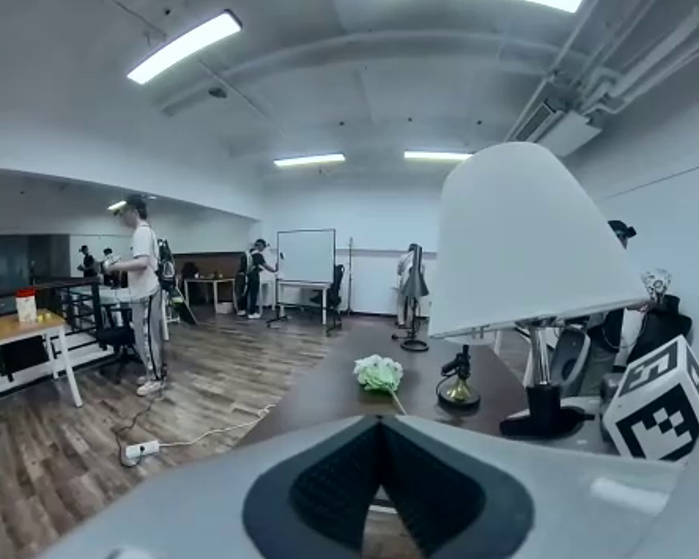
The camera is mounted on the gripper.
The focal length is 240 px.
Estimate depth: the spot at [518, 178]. 0.150 m.
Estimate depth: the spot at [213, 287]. 5.204 m.
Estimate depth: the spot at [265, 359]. 2.631 m.
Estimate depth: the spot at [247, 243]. 5.544 m.
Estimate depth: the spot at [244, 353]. 2.785 m.
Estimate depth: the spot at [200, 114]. 2.905 m.
